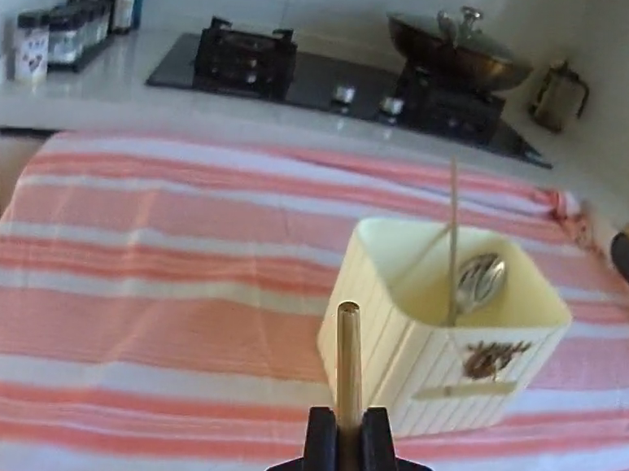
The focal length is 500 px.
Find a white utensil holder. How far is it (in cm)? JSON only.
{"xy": [439, 379], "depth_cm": 34.6}
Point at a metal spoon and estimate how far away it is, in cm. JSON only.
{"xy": [480, 280], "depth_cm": 43.2}
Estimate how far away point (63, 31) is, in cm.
63.1
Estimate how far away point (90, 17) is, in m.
0.71
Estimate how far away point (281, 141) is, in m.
0.69
